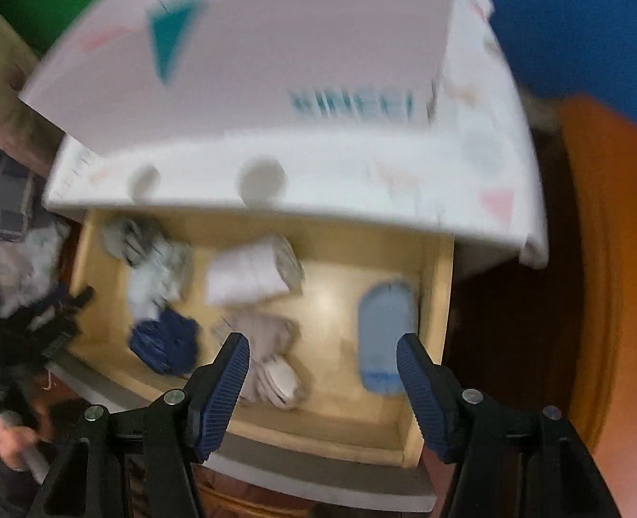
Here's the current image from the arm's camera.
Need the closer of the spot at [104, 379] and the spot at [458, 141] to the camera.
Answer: The spot at [458, 141], I think.
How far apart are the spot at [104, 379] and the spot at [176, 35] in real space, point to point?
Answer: I get 32.0cm.
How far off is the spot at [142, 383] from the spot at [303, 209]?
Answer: approx 23.6cm
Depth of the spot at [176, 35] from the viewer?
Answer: 10.2cm from the camera.
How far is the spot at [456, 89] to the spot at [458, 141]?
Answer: About 5.3cm apart.
